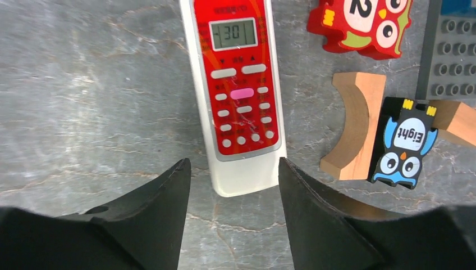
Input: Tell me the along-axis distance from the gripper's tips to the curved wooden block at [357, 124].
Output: 39 mm
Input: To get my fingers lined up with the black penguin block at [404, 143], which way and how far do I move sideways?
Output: right 133 mm
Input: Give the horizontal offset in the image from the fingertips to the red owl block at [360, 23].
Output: right 83 mm
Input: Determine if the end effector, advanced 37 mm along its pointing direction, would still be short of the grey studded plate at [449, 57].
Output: yes
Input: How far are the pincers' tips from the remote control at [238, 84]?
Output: 48 mm
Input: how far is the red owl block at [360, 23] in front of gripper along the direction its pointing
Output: 76 mm
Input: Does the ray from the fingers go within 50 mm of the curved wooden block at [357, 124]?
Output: no
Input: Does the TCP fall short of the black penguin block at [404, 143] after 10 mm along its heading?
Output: yes
